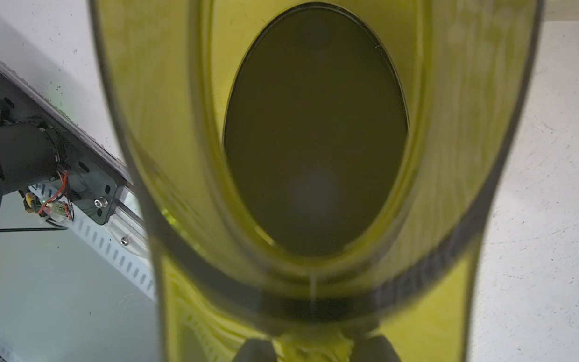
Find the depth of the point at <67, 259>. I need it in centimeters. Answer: 42.5
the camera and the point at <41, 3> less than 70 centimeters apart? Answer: Yes
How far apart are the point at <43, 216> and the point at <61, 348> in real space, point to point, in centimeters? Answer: 22.6
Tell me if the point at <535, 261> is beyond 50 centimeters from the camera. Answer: No
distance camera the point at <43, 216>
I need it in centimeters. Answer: 40.3
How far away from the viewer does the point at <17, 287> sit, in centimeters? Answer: 48.7
